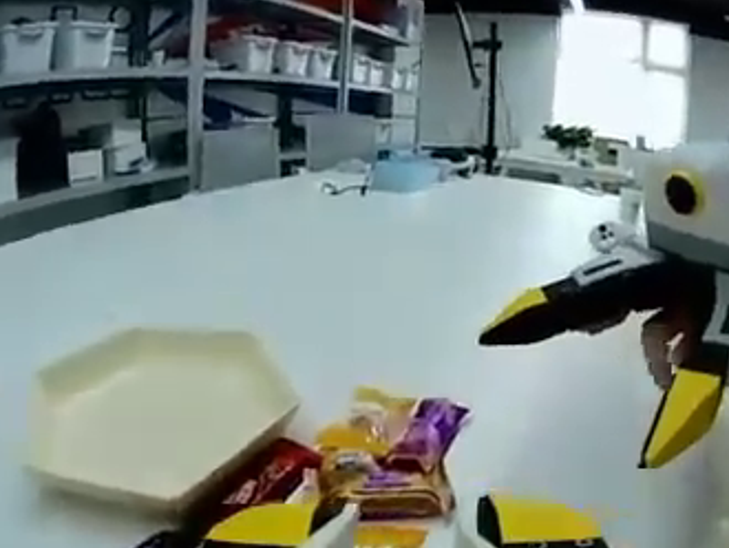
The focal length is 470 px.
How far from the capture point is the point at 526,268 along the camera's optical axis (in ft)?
2.20

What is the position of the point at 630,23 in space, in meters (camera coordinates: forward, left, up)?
(4.102, -2.948, 2.904)

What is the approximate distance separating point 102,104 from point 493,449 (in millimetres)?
2811

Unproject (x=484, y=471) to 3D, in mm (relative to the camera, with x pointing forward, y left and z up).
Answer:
(273, -76, -127)

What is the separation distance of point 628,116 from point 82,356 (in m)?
5.49

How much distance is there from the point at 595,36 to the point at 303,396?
556.1 centimetres

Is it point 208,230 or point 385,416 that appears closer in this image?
point 385,416

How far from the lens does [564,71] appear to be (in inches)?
182.01

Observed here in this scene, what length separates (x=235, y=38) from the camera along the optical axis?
256.3cm

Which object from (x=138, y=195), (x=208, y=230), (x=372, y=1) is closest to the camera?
(x=208, y=230)

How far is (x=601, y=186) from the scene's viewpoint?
2.94 metres

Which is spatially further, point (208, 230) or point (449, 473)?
point (208, 230)

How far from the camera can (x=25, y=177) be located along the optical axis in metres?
1.82

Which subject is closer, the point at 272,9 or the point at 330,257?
the point at 330,257

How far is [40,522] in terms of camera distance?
20.1cm

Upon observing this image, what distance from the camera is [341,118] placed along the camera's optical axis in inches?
108.29

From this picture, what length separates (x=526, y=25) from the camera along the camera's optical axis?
4.67 m

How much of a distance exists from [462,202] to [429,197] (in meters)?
0.09

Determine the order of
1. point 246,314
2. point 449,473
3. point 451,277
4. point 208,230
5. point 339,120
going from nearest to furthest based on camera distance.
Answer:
point 449,473
point 246,314
point 451,277
point 208,230
point 339,120

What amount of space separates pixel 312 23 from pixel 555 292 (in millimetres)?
3528

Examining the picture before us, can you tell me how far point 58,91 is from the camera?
74.49 inches

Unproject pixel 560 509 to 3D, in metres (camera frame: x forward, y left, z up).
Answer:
(0.087, -0.043, -0.052)

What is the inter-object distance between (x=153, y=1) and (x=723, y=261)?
118.43 inches
